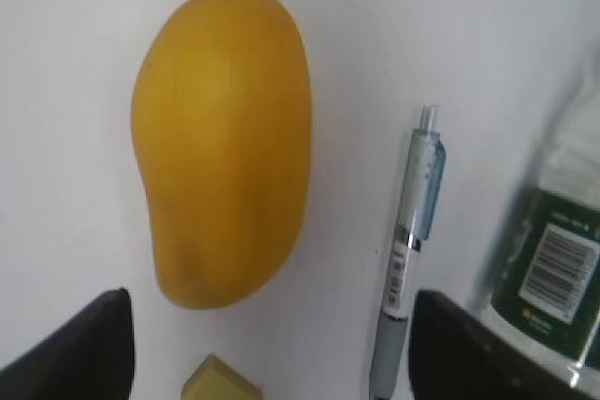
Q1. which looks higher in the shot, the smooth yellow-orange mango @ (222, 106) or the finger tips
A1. The smooth yellow-orange mango @ (222, 106)

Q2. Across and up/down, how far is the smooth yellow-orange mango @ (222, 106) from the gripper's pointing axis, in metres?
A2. Left 0.015 metres and up 0.041 metres

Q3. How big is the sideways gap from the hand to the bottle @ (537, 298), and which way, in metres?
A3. Right 0.103 metres

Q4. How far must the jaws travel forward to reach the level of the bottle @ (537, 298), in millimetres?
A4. 74 millimetres

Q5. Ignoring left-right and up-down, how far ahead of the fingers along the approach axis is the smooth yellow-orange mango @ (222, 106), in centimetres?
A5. 6.2 centimetres

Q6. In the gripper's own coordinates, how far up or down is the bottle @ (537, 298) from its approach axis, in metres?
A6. Down 0.035 metres

